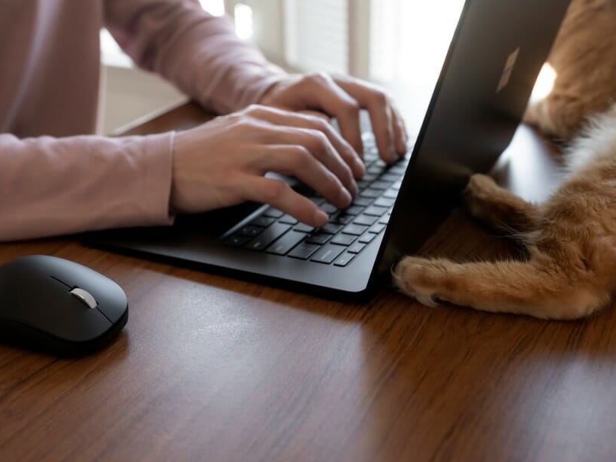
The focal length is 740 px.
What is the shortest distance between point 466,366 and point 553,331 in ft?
0.35

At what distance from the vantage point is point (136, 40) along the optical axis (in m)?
1.30

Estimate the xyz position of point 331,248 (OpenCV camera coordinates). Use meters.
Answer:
(0.02, 0.02, 0.76)

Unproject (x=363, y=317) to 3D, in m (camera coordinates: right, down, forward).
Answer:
(0.05, 0.08, 0.67)

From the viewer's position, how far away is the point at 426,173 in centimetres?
69

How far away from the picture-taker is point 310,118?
2.84 feet

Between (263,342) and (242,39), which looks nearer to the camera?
(263,342)

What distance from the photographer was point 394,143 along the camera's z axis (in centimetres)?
100

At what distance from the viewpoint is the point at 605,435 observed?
0.53m

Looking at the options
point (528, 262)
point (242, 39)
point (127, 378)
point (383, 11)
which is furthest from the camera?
point (383, 11)

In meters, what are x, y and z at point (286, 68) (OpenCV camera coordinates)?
(-0.07, -0.49, 2.23)

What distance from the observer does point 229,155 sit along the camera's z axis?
31.7 inches

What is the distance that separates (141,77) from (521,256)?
6.76 ft

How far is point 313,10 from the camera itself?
212 cm

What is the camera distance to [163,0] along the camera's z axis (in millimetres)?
1264

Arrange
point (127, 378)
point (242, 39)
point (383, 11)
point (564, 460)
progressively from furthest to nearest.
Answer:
point (383, 11) > point (242, 39) > point (127, 378) > point (564, 460)

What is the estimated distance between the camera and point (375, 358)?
62cm

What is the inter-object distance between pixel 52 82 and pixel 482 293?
0.82 meters

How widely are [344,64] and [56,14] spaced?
1108 millimetres

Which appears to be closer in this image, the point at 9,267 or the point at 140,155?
the point at 9,267

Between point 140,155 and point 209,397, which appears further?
point 140,155

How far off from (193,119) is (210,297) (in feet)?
1.85

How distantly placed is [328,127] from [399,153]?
177mm
